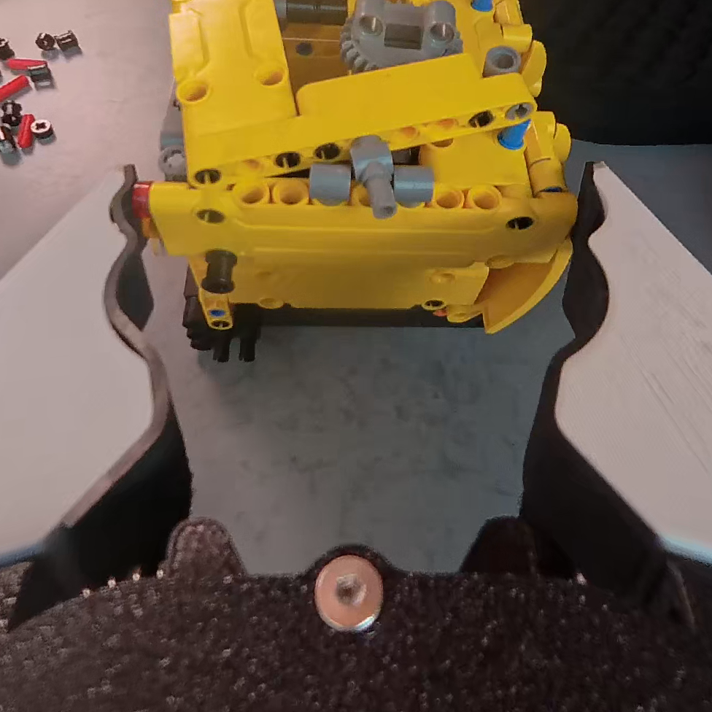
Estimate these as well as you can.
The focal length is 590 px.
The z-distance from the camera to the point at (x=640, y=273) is 0.095 m.
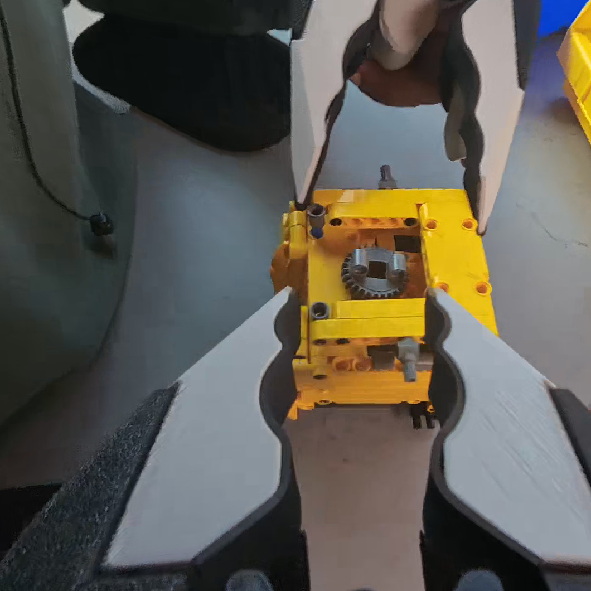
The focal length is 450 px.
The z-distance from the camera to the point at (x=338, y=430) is 0.256 m.
